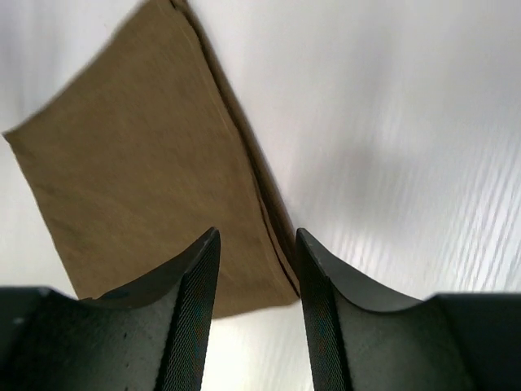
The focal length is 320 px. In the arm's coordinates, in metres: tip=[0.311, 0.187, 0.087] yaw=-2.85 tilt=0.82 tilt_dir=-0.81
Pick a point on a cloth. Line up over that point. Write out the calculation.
Cloth: pixel (142, 159)
Where the gripper would land: (307, 204)
Error right in the picture ≈ -0.142 m
Error up in the picture ≈ 0.027 m
Picture right, in the arm's axes = (cos(yaw), sin(yaw)) = (cos(-2.85), sin(-2.85)) = (-0.958, -0.287)
Picture up, in the arm's axes = (-sin(yaw), cos(yaw)) = (0.287, -0.958)
Move = error right · picture right + error up · picture up = -0.142 · (-0.958, -0.287) + 0.027 · (0.287, -0.958) = (0.144, 0.015) m
Goal = tip + move = (0.311, 0.187) + (0.144, 0.015) = (0.455, 0.202) m
Length of the move = √(0.144² + 0.015²) = 0.145 m
Lined up to begin with (within 0.02 m)? 0.145 ≥ 0.02, so no
